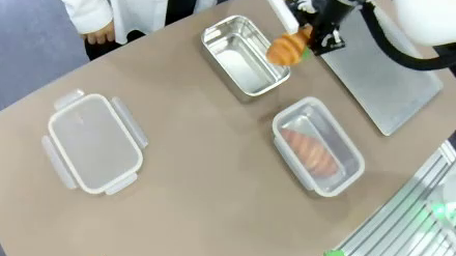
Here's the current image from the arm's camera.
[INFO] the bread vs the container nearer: the bread
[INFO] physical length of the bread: 8.7 cm
